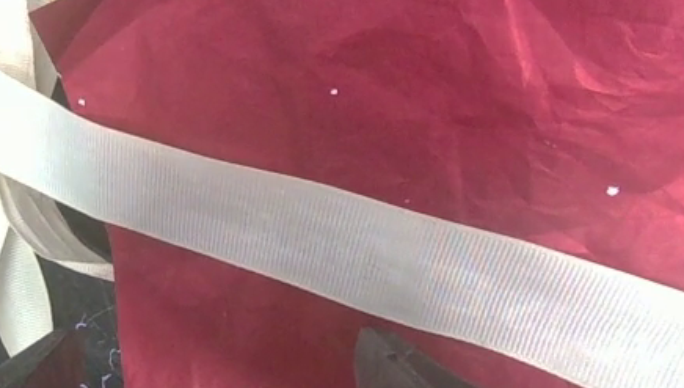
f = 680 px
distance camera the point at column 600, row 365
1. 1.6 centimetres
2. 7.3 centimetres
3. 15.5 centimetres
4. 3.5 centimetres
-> 3
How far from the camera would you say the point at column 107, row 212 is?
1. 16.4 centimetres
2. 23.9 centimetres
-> 1
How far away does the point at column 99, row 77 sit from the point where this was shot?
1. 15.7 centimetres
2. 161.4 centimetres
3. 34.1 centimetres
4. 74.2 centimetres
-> 1
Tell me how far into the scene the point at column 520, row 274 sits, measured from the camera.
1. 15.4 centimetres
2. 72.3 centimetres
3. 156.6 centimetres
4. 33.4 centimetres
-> 1
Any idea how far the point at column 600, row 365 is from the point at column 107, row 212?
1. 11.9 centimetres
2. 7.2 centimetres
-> 1
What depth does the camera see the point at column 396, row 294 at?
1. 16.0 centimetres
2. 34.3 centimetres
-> 1
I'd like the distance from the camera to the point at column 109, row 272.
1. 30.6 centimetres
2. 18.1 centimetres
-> 2
